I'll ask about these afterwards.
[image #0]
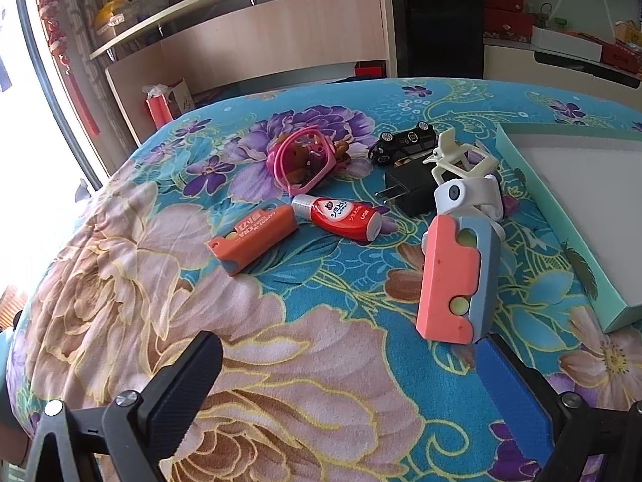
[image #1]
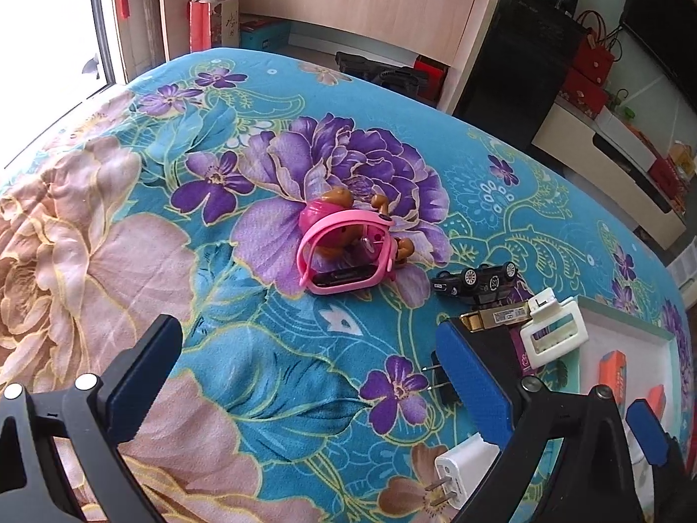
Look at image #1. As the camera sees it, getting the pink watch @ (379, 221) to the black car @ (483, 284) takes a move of 8.1 centimetres to the right, 4.3 centimetres down and 1.1 centimetres forward.
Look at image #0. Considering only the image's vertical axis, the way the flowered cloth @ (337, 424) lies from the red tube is down.
